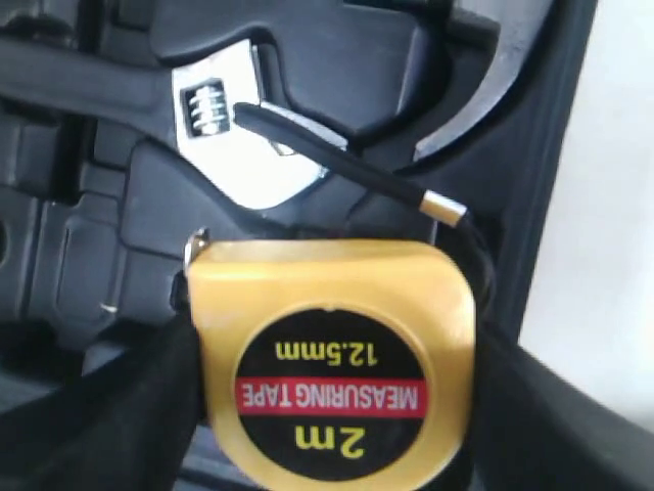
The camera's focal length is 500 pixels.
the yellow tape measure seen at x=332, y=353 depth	0.095m
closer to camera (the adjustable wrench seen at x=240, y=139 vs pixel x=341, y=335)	Pixel x=341, y=335
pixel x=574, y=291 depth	0.160m
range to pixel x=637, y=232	0.155m
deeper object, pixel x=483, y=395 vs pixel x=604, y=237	Pixel x=604, y=237
